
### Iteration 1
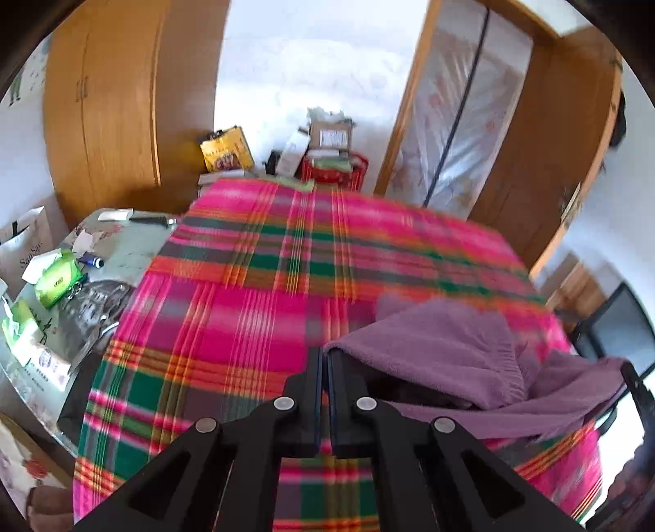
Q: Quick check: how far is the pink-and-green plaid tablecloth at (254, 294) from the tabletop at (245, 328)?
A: Roughly 5 cm in a straight line.
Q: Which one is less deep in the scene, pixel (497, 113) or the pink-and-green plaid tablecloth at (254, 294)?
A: The pink-and-green plaid tablecloth at (254, 294), I think.
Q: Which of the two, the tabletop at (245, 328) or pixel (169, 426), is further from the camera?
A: The tabletop at (245, 328) is farther.
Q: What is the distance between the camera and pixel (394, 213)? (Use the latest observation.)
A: Its depth is about 50 cm.

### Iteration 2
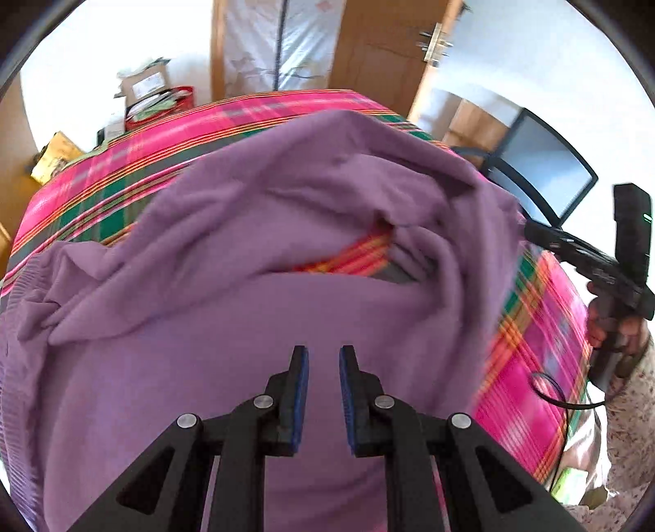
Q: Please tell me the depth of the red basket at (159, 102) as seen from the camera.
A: Its depth is about 61 cm.
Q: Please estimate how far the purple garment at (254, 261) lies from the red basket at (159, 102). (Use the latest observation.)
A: Looks like 103 cm.

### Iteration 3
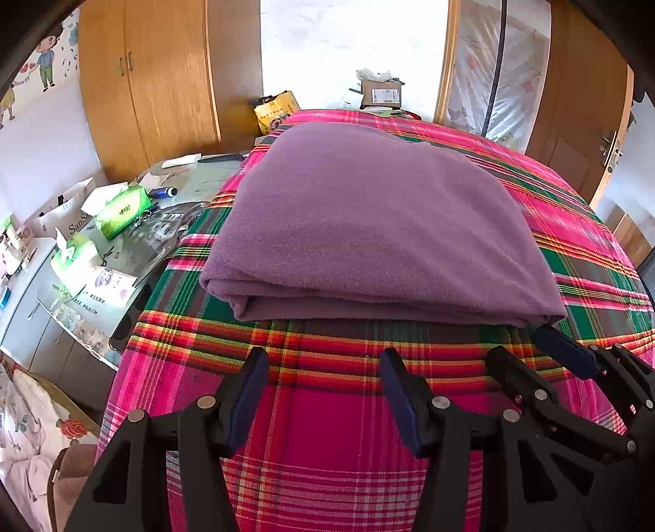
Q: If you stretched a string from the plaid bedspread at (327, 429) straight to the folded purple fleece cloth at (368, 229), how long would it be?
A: It comes to 10 cm.
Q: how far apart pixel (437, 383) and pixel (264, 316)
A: I get 10 cm.
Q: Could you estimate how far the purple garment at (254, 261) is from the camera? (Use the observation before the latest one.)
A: 17 cm, roughly.
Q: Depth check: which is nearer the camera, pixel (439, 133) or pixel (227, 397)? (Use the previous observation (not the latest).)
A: Pixel (227, 397).
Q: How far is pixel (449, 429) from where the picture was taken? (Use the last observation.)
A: 6 cm, roughly.
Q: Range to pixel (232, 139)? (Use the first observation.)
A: Maybe 101 cm.
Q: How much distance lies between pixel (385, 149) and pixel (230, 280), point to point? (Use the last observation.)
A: Somewhere around 15 cm.
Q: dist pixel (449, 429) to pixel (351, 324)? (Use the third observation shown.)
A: About 8 cm apart.
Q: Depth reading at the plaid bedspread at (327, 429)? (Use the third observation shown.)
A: Somewhere near 10 cm.
